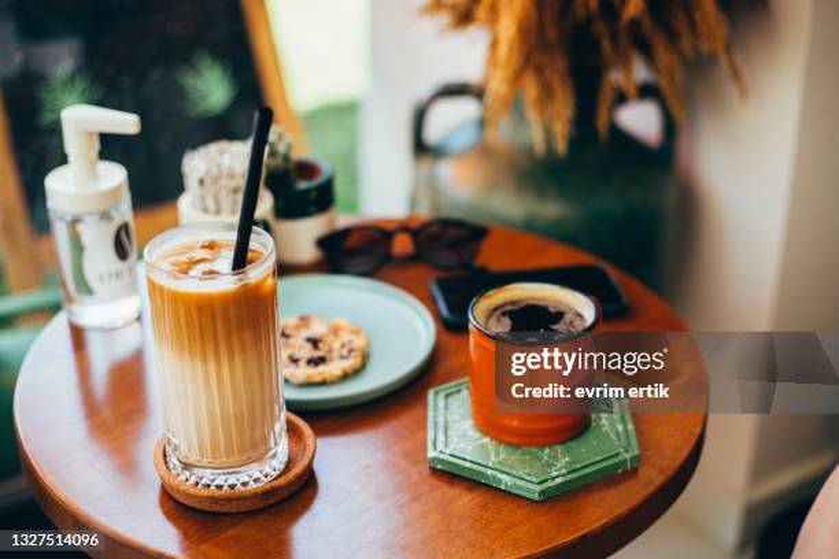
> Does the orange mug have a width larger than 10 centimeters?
No
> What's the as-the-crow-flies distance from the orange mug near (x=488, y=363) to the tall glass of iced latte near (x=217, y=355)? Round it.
16 centimeters
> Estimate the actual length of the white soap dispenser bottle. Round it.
15 centimeters
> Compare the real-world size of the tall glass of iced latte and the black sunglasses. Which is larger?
The tall glass of iced latte
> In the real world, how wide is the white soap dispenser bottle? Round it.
6 centimeters
